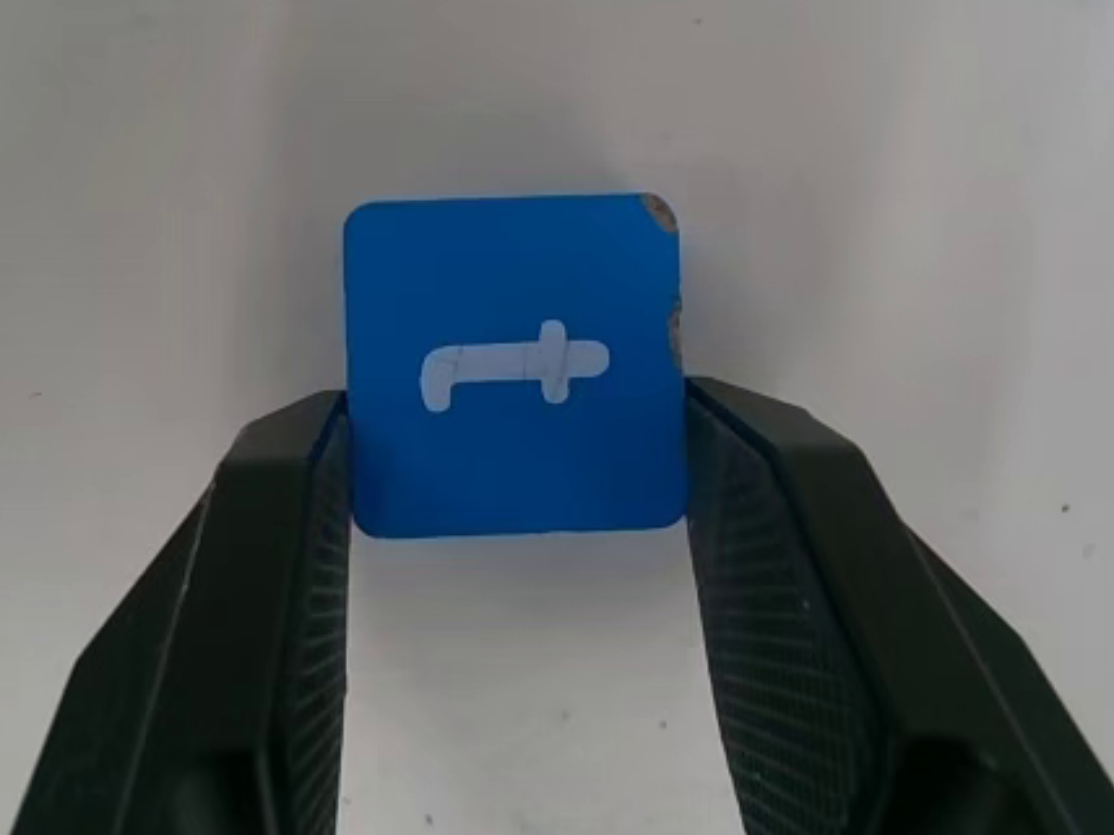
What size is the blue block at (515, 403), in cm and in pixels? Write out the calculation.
True size: about 3.1 cm
Endpoints: (508, 197), (520, 533)
Apparent size = sqrt((520 - 508)^2 + (533 - 197)^2) = 336 px
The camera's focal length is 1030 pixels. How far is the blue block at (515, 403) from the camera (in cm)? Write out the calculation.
Depth = focal length * true size / apparent size = 1030 * 3.1 / 336 = 9.5 cm
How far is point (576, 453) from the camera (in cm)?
9.3
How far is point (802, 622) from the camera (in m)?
0.068
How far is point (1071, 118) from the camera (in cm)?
11.0
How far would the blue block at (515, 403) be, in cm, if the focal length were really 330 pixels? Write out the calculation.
Depth = focal length * true size / apparent size = 330 * 3.1 / 336 = 3.0 cm
